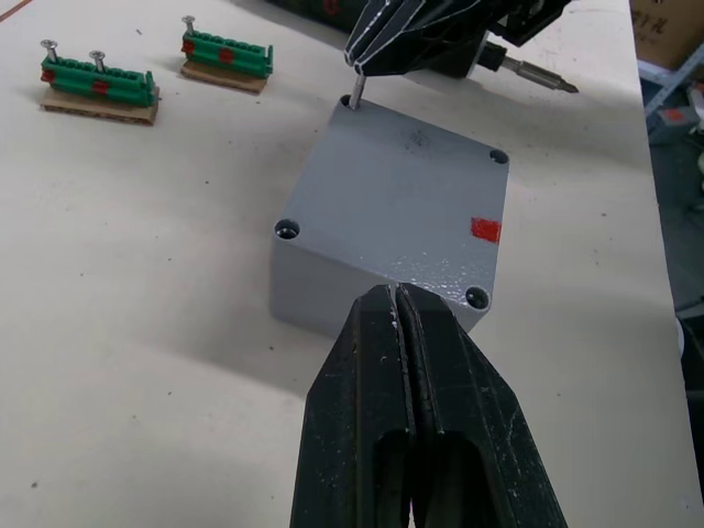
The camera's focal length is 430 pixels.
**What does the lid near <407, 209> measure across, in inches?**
My estimate is 2.7 in.

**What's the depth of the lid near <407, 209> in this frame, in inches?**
The lid near <407, 209> sits about 5.6 in away.

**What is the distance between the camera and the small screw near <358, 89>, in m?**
Close to 0.157 m.

